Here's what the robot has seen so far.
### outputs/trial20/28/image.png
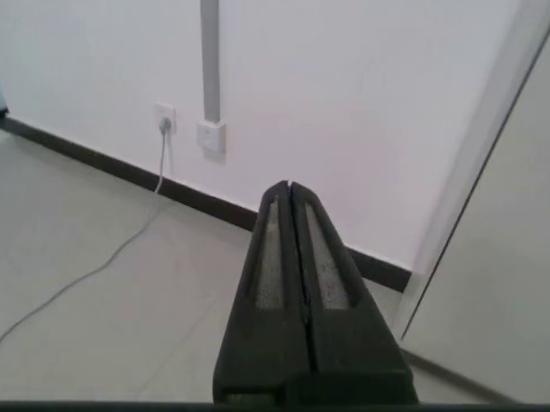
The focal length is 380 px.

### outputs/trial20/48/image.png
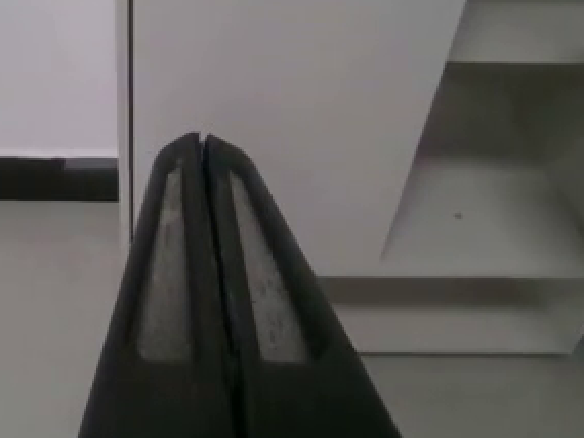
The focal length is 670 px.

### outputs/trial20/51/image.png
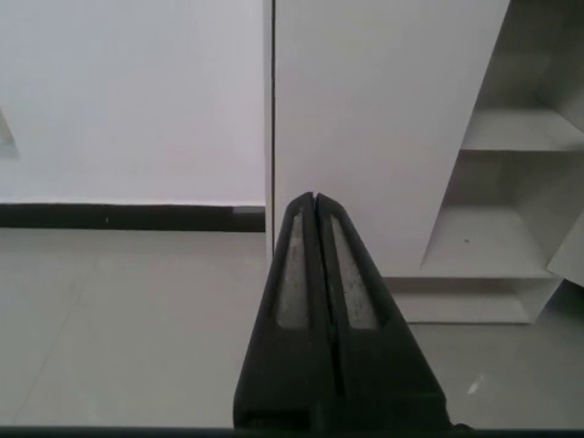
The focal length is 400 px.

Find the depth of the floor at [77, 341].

0.712 m

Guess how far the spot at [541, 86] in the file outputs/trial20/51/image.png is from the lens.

0.742 m

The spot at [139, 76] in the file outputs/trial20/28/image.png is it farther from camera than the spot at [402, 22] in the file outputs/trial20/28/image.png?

yes

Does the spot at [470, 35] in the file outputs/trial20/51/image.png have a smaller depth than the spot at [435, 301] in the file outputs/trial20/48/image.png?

yes

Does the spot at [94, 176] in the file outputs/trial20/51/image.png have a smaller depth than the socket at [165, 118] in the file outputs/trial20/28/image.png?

yes

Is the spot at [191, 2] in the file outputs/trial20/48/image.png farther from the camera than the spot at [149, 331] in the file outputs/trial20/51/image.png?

no

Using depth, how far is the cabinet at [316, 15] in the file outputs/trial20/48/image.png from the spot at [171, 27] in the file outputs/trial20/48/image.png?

0.113 m

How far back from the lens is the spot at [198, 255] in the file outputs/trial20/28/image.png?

0.995 m

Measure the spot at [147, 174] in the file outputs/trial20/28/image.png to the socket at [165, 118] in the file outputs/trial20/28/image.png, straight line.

0.228 m

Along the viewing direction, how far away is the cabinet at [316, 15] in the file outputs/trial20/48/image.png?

0.520 m

